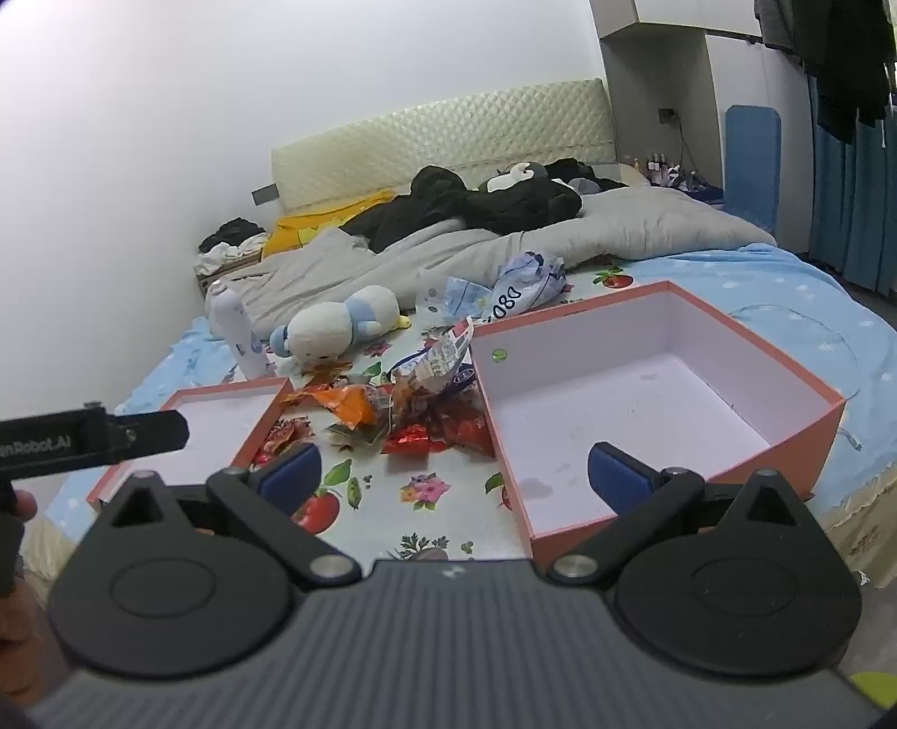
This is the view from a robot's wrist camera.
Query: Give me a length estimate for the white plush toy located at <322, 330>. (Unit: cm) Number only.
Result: 26.3
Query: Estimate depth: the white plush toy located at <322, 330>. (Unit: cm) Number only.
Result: 72.8
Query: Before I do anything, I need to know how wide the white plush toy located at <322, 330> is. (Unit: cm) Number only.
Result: 9.8
